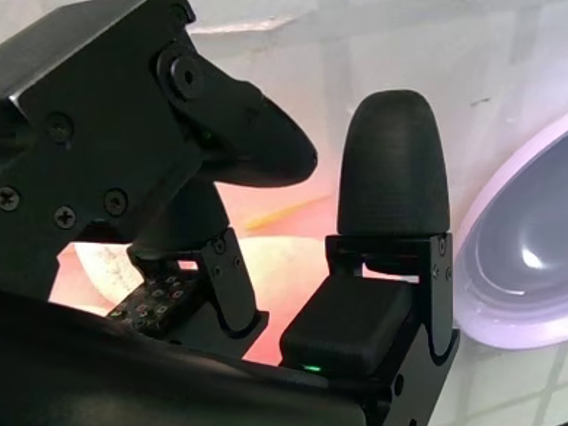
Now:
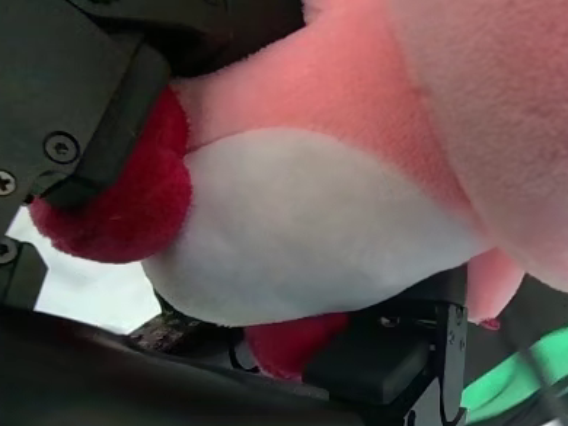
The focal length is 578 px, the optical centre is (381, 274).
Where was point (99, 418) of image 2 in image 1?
on the gripper
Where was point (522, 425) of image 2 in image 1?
out of view
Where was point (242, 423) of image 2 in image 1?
on the gripper
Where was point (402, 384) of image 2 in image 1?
on the gripper
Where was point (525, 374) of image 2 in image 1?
out of view
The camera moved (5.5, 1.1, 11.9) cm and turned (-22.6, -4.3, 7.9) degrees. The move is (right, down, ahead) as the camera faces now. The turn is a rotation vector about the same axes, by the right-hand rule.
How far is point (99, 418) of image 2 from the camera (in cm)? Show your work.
Same point in image 1: it moves with the camera, so can't triangulate
Estimated depth ≈ 5.7 cm
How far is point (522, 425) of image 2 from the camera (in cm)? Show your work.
Same point in image 1: out of view, so can't triangulate
Estimated depth ≈ 97.7 cm
